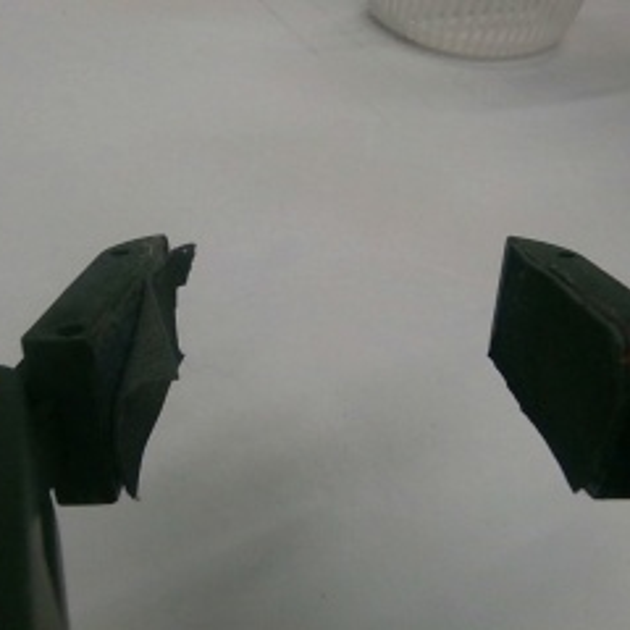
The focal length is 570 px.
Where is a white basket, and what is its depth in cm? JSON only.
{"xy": [489, 30], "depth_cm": 29.7}
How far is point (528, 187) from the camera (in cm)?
24.1
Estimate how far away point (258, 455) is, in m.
0.147
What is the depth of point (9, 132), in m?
0.224
